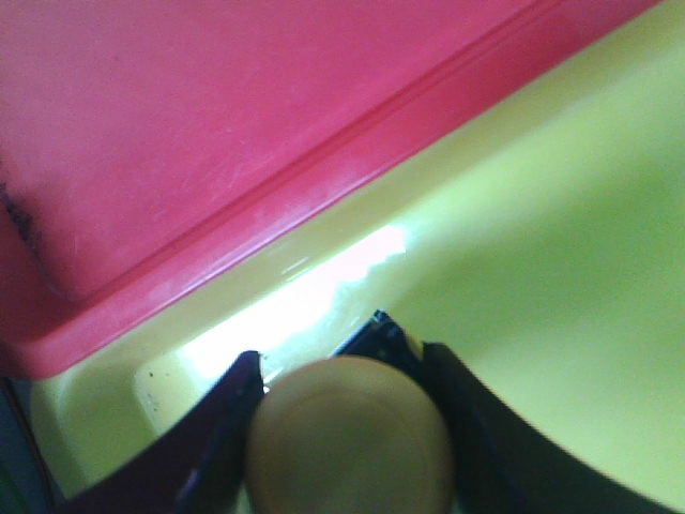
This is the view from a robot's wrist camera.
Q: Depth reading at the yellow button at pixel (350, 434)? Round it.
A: about 3 inches
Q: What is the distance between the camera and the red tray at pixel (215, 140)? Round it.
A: about 8 inches
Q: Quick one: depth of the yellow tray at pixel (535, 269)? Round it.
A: about 7 inches
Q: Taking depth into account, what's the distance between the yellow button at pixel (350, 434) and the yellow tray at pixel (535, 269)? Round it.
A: about 5 inches
